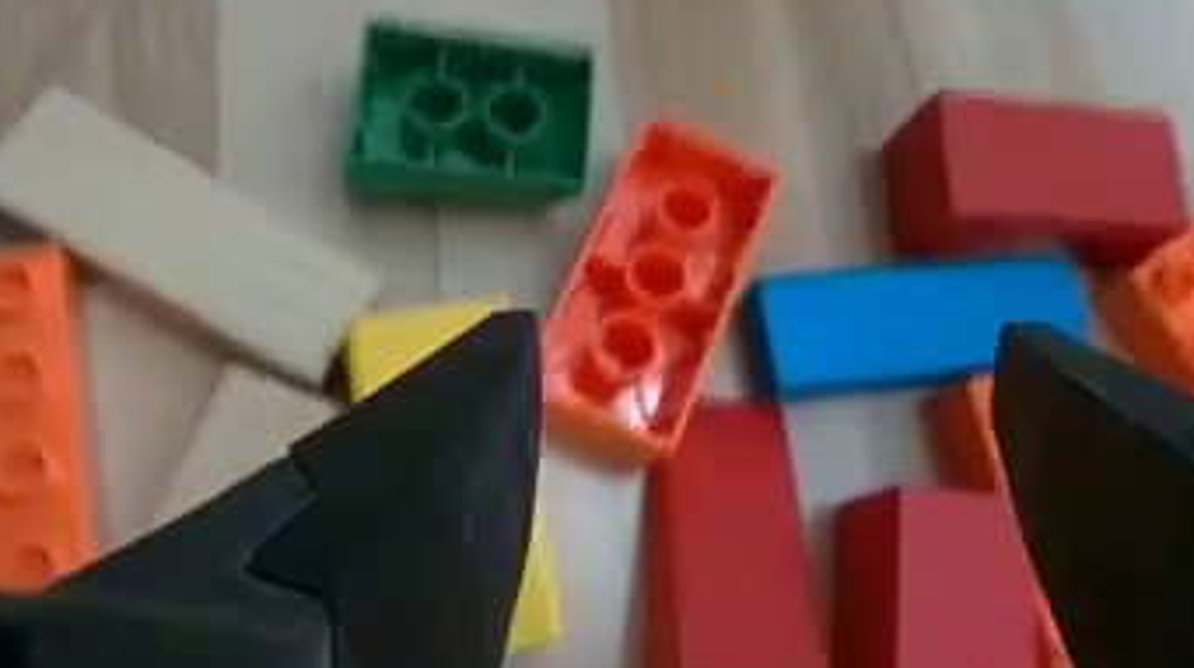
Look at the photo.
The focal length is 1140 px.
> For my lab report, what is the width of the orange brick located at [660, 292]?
My estimate is 3.1 cm.
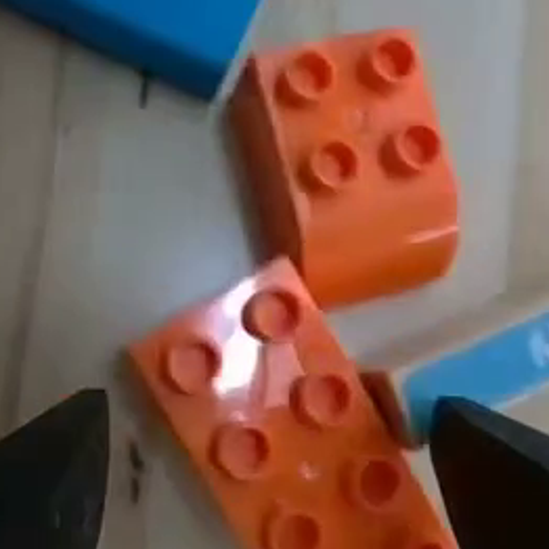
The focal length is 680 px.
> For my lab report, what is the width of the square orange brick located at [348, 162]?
My estimate is 3.4 cm.
